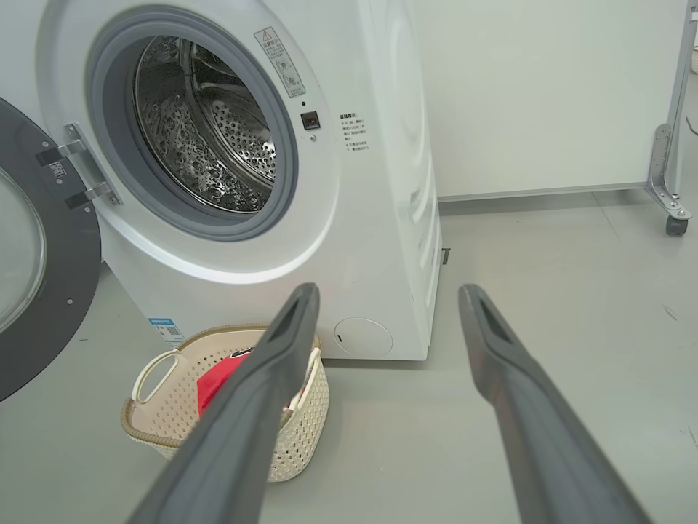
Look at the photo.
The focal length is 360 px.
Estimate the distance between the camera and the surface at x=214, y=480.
The camera is 57 mm from the surface at x=214, y=480.
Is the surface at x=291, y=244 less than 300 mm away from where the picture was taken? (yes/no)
No.
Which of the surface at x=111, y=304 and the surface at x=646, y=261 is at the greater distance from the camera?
My answer is the surface at x=111, y=304.
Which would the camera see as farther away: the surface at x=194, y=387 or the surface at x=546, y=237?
The surface at x=546, y=237 is more distant.
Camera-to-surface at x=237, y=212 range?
Somewhere near 699 mm.
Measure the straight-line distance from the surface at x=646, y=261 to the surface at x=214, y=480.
My estimate is 1047 mm.
